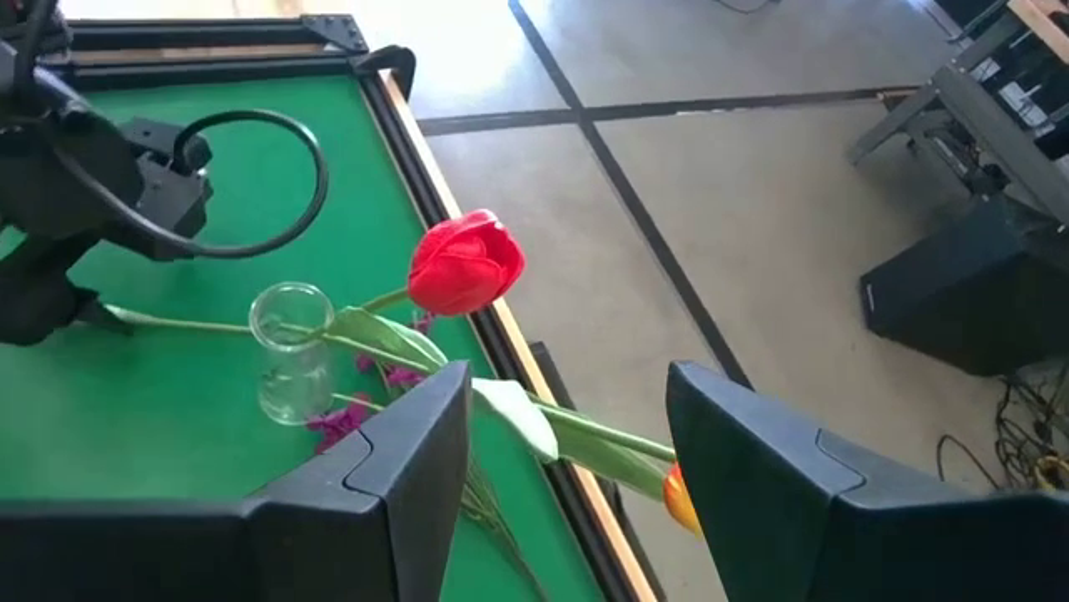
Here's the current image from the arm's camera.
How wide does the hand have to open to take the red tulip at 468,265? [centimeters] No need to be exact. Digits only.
4
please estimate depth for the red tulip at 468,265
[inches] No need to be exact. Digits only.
7
